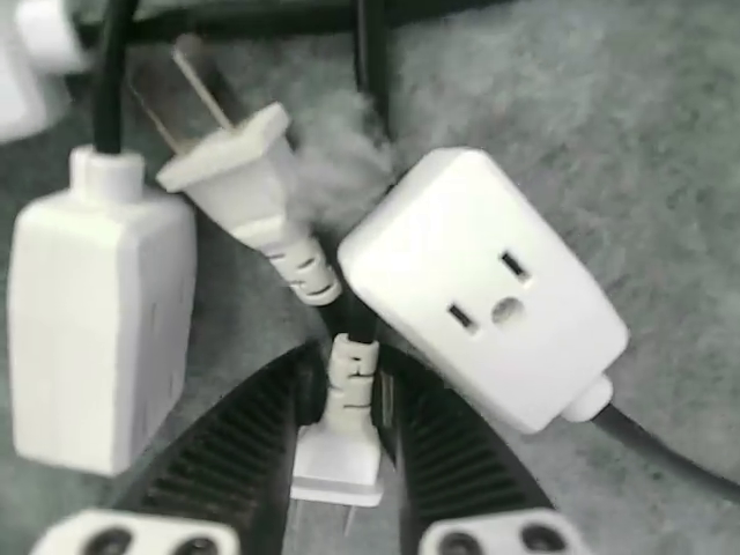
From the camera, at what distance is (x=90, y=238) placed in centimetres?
7.8

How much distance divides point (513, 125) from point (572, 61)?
0.54 inches

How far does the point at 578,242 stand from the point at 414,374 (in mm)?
43

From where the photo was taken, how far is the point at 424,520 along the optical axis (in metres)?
0.080

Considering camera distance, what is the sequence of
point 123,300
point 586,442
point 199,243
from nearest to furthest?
point 123,300
point 199,243
point 586,442

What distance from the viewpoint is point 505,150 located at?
0.096 meters

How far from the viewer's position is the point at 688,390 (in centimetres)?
12.0

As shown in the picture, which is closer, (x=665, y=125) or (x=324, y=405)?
(x=665, y=125)

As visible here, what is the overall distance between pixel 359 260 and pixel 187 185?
32mm

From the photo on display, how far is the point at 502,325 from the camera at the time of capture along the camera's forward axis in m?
0.092

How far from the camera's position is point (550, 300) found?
92mm

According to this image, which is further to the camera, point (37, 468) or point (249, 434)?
point (37, 468)

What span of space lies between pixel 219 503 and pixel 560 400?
2.49 inches

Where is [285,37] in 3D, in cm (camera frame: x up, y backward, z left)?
(4.1, -8.9, 1.6)

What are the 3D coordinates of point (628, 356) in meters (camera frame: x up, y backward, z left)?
(-0.017, -0.116, -0.055)

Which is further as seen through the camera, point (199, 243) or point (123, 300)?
point (199, 243)

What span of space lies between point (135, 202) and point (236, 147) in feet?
0.064

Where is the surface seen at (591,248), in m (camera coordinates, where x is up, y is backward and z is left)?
(0.006, -0.105, -0.042)

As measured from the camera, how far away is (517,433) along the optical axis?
5.01 inches

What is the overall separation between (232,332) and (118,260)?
39 millimetres

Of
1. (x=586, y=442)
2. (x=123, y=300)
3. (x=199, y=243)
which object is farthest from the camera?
(x=586, y=442)

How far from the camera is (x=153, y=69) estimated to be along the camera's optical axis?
0.291 feet

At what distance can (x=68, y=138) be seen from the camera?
9.6cm
